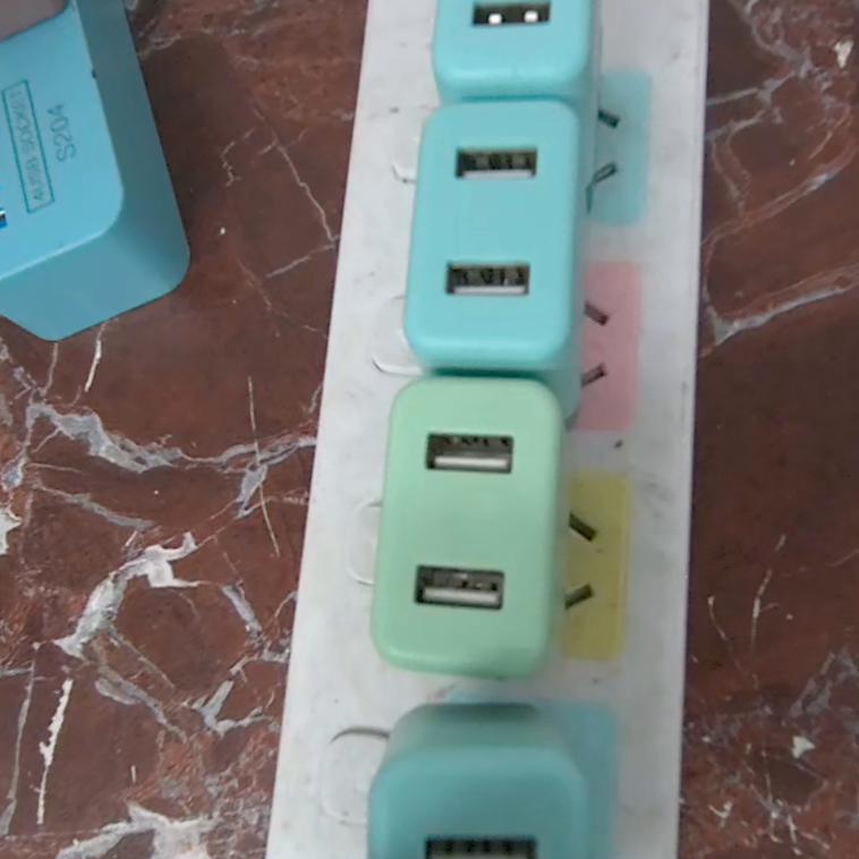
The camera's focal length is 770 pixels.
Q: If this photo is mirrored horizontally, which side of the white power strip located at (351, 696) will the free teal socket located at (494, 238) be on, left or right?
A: left
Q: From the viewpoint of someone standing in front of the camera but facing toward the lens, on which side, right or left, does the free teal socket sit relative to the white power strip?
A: left
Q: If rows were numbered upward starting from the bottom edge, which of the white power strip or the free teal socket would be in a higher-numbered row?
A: the free teal socket
